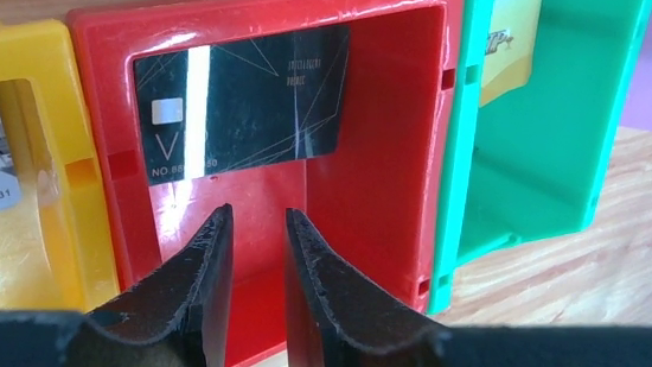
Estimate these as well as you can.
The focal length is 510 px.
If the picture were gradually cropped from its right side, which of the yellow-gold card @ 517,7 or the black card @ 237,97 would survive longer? the black card
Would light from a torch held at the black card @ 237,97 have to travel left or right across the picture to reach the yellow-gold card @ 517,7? right
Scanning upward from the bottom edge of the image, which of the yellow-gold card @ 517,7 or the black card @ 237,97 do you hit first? the black card
